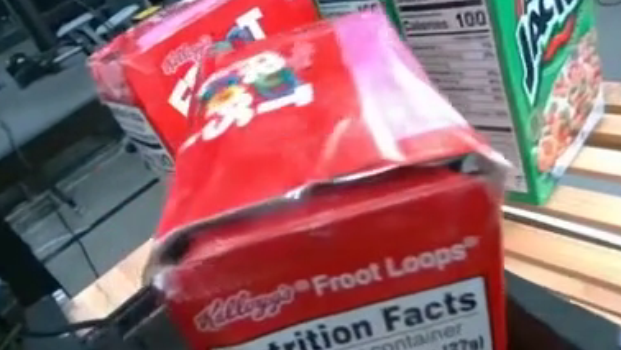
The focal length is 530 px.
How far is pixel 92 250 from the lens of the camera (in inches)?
98.09

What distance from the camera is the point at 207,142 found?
8.6 cm

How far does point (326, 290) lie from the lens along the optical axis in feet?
0.222

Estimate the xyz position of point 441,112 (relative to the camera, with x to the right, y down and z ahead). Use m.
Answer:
(0.018, -0.009, 0.074)

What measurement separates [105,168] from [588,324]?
3408mm

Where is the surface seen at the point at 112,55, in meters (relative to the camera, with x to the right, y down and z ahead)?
(-0.062, -0.037, 0.168)

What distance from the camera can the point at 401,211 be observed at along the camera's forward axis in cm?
6.3

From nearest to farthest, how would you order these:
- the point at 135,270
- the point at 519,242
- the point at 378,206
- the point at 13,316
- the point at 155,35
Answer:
the point at 378,206, the point at 155,35, the point at 519,242, the point at 13,316, the point at 135,270

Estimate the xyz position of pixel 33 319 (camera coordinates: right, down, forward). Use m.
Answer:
(-0.285, 0.149, 0.543)

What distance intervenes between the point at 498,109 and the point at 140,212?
259.2 centimetres

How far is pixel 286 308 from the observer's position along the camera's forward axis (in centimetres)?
6.8

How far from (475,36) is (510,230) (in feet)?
0.255

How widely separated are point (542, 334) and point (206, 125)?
6.3 centimetres

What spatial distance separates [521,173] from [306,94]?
0.148m

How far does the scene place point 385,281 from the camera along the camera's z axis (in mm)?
68

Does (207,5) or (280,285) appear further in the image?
(207,5)

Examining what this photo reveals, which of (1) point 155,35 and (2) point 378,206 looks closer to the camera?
(2) point 378,206

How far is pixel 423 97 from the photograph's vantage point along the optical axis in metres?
0.078

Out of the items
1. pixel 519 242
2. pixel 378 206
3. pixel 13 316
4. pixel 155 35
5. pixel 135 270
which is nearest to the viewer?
pixel 378 206

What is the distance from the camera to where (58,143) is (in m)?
0.775

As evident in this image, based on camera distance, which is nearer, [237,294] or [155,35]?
[237,294]

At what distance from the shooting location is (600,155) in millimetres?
227

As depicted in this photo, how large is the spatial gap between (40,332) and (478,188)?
549 millimetres
